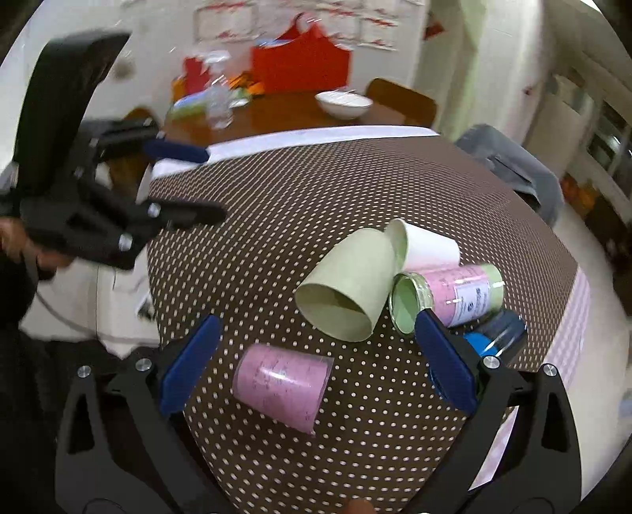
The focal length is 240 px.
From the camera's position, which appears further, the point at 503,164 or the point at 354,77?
the point at 354,77

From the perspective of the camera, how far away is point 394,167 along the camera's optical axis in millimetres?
474

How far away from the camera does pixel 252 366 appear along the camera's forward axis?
151 millimetres

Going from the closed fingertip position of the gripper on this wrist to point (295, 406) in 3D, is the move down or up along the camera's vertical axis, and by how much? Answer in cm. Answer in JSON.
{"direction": "down", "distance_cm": 6.9}

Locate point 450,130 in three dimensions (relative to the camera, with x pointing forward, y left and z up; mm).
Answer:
(2022, -1383, 1205)

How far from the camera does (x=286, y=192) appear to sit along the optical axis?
0.381 metres

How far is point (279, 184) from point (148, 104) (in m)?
0.904

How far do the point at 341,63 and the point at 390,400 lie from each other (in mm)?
1161

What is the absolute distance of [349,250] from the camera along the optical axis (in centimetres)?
22.5

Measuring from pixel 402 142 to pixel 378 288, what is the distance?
0.514 metres

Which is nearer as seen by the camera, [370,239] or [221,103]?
[370,239]

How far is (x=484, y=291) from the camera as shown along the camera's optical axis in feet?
0.673

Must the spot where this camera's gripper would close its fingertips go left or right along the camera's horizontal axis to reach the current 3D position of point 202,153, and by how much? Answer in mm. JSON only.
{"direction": "left", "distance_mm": 87}

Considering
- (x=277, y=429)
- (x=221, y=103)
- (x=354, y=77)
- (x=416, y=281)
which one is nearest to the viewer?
(x=277, y=429)

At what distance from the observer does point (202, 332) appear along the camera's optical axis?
91 millimetres

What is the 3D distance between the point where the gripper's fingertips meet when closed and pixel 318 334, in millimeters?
118

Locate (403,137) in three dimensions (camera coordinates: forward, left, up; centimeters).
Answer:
(60.6, -24.4, 31.1)

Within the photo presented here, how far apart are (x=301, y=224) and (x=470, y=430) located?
313 mm

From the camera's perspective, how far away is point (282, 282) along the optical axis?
27.1 centimetres

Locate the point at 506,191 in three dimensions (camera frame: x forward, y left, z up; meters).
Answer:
(0.494, -0.509, 0.149)

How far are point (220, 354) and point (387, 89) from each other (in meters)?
1.246

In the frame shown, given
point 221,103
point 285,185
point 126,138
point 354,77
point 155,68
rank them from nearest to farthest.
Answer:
point 126,138 < point 285,185 < point 221,103 < point 155,68 < point 354,77

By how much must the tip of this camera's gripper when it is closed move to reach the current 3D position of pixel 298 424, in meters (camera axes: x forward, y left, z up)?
(0.007, 0.013, -0.086)

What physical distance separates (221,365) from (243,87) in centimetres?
100.0

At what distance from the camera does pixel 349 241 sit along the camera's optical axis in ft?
0.782

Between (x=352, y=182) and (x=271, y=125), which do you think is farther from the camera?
(x=271, y=125)

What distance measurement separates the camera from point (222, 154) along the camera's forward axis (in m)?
0.458
